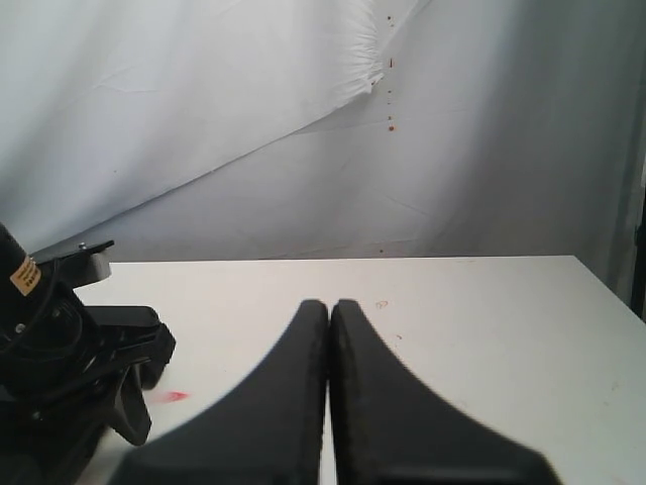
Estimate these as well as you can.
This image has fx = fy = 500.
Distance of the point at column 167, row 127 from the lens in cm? Approx. 91.4cm
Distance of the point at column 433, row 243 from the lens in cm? Approx. 101.0cm
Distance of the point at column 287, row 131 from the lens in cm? Approx. 92.3cm
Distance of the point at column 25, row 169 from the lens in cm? Approx. 93.5cm
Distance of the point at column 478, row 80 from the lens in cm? Approx. 90.0cm
